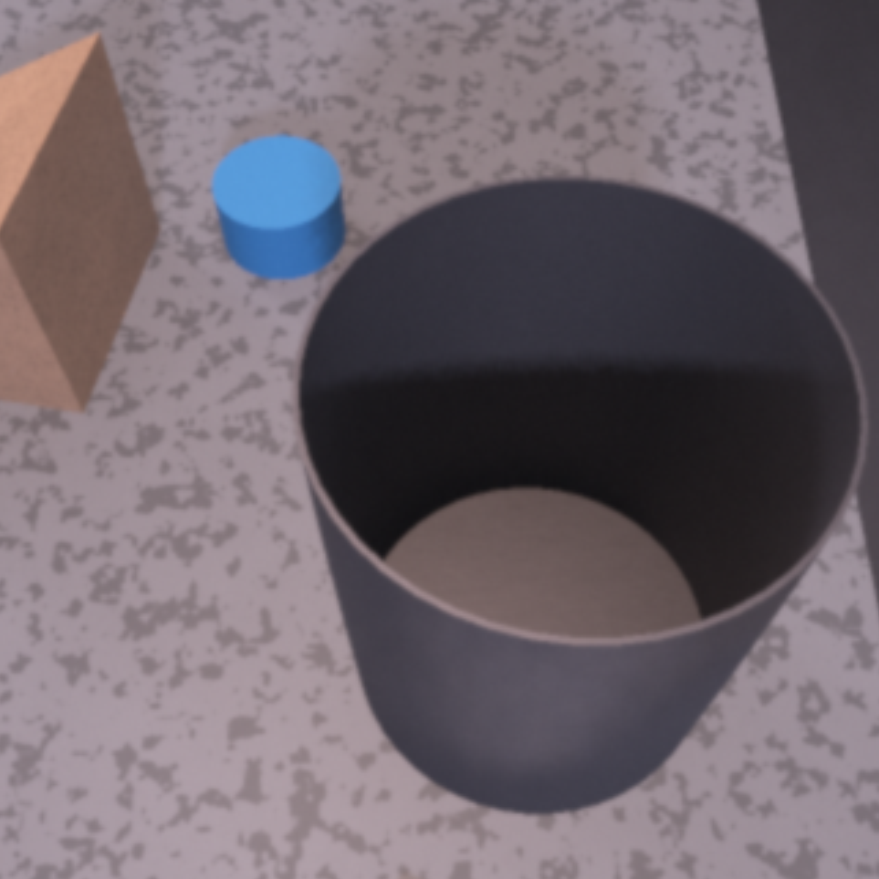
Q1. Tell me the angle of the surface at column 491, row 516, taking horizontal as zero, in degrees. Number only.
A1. 0

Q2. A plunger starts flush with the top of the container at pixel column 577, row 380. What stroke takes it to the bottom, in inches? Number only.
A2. 5.1

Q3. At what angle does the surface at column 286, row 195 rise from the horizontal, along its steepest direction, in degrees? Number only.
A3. 0

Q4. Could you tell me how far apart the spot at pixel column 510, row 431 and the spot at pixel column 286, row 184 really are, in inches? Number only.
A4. 5.3

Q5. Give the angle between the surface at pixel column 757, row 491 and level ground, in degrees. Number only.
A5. 88

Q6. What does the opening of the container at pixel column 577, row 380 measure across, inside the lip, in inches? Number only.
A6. 4.4

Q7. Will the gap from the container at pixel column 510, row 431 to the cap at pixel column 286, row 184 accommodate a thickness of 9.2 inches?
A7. no

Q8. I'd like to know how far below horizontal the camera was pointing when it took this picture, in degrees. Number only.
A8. 57

